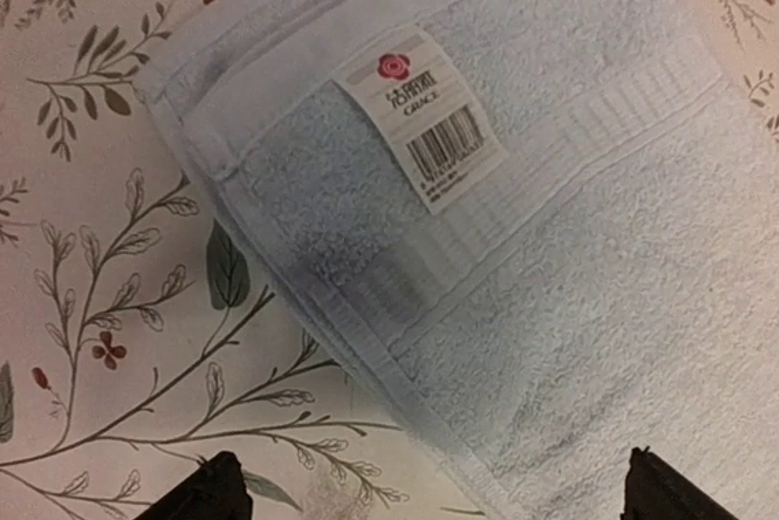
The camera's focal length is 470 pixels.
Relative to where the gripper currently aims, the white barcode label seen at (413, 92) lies 0.01m left and 0.07m up.
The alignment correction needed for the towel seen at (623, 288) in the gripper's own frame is 0.06m right and 0.01m up.
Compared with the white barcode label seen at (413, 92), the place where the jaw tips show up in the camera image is lower.
